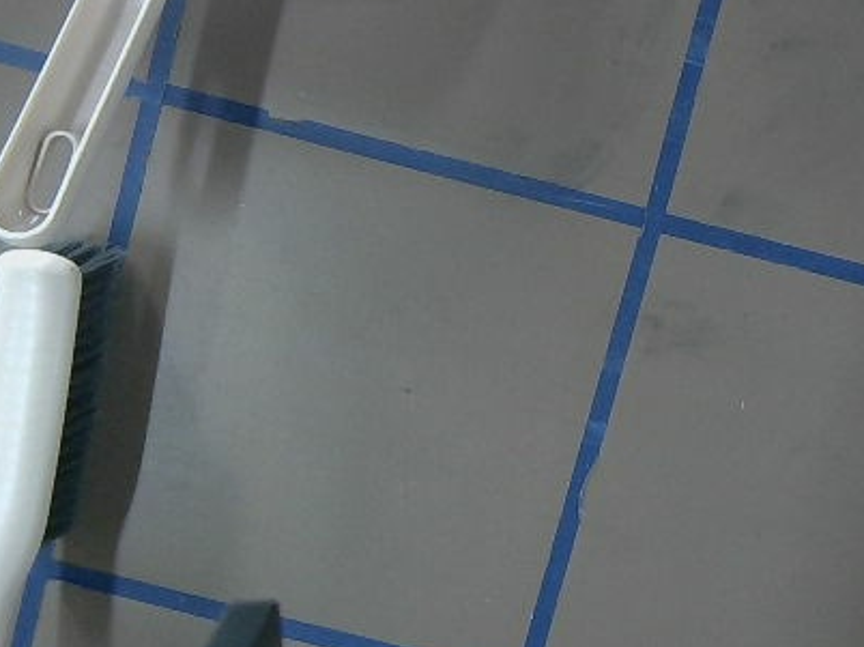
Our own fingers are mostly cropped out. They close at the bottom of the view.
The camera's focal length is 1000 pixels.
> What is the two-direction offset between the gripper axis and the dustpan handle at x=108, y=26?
0.176 m to the left; 0.127 m up.
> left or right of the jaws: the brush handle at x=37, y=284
Left.
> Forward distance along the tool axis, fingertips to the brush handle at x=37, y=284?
0.264 m.
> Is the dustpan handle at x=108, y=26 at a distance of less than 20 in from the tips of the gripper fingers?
Yes.
